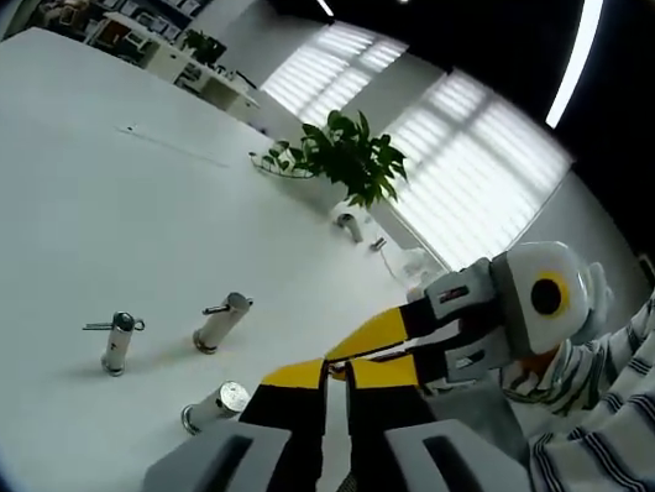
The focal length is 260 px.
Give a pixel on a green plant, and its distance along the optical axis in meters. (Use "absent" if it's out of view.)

x=346, y=161, 0.828m

